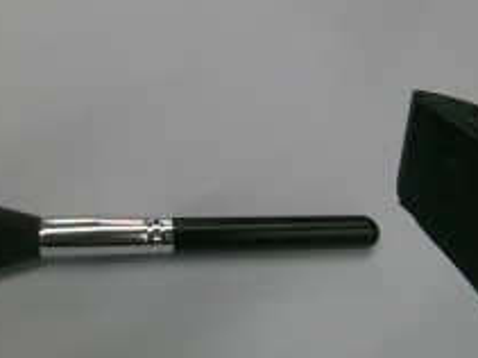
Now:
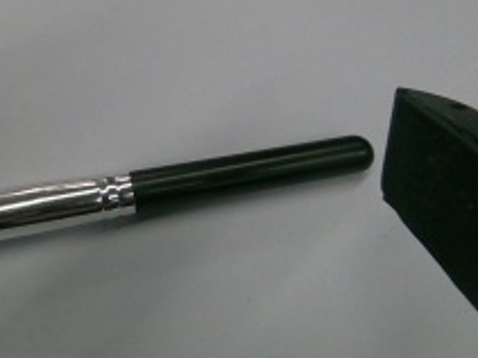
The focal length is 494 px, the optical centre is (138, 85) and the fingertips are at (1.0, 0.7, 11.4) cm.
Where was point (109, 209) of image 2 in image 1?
[152, 244]
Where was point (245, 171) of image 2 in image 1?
[266, 231]
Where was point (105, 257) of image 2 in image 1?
[141, 285]
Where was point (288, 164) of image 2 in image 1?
[304, 231]
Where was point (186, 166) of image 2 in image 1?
[215, 220]
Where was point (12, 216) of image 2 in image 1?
[67, 237]
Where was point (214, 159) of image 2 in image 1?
[238, 218]
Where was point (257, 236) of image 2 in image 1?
[271, 288]
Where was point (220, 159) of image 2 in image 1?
[244, 219]
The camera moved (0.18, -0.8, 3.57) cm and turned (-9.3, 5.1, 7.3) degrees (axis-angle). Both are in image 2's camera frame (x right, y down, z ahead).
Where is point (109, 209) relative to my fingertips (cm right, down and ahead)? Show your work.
In image 1: (152, 244)
Lens distortion: small
Corrected for the turn = (152, 244) rotated by (9.3, -5.1, -7.3) degrees = (123, 159)
Shift in y = 159 - 209 = -50 px
Pixels from centre = 159 - 85 = 74 px
Depth = (focal length * move down - pixels from centre * move ahead) / shift = (494 * (-0.8) - 74 * 3.57) / (-50) = (-395.2 - 264.18) / (-50) = -659.38 / (-50) = 13.2 cm
Right of the camera = (x - centre x) * depth / focal length = (109 - 138) * 13.2 / 494 = -0.8 cm
Down from the camera = (y - centre y) * depth / focal length = (209 - 85) * 13.2 / 494 = 3.3 cm
Offset = (right, down, depth) - fingertips = (-0.8, 3.3, 13.2) - (1.0, 0.7, 11.4) = (-1.8, 2.6, 1.8) cm
Between the fingers? no
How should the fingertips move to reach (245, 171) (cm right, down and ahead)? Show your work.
In image 1: (266, 231)
Lens distortion: small
Corrected for the turn = (266, 231) rotated by (9.3, -5.1, -7.3) degrees = (228, 132)
Shift in y = 132 - 171 = -39 px
Pixels from centre = 132 - 85 = 47 px
Depth = (focal length * move down - pixels from centre * move ahead) / shift = (494 * (-0.8) - 47 * 3.57) / (-39) = (-395.2 - 167.79) / (-39) = -562.99 / (-39) = 14.4 cm
Right of the camera = (x - centre x) * depth / focal length = (245 - 138) * 14.4 / 494 = 3.1 cm
Down from the camera = (y - centre y) * depth / focal length = (171 - 85) * 14.4 / 494 = 2.5 cm
Offset = (right, down, depth) - fingertips = (3.1, 2.5, 14.4) - (1.0, 0.7, 11.4) = (2.1, 1.8, 3.0) cm
Between the fingers? no
